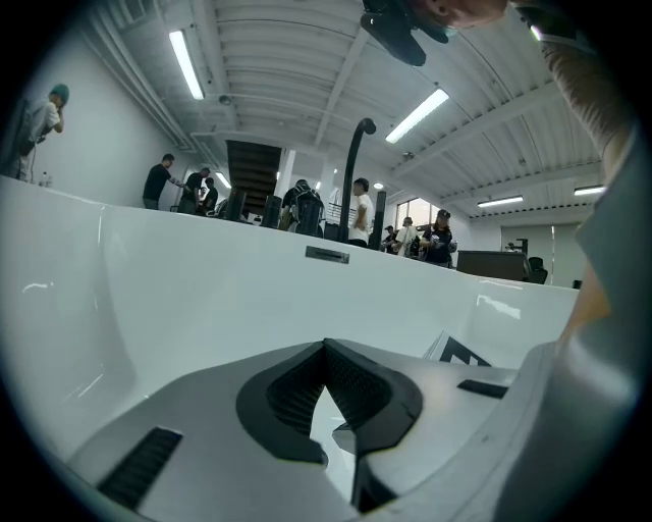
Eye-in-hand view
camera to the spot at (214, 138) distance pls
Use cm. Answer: 228.9
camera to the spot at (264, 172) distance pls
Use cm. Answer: 333.7
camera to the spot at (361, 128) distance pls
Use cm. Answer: 26.8
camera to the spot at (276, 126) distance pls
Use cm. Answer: 232.8
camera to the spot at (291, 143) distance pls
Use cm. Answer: 251.5
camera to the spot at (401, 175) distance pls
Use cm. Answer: 330.7
